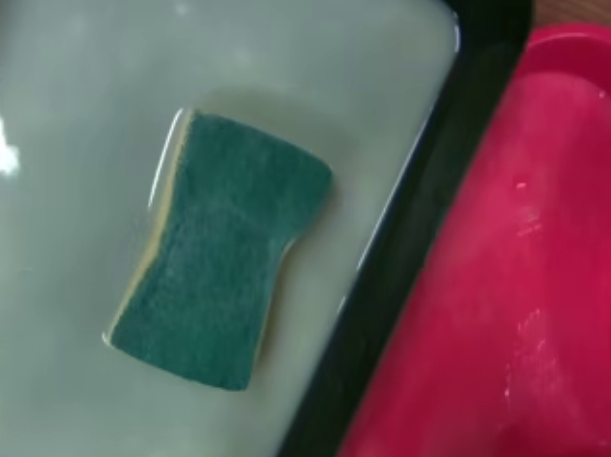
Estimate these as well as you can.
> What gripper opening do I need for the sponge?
46 millimeters.
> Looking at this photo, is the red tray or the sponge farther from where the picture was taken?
The red tray.
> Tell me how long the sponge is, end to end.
90 millimeters.
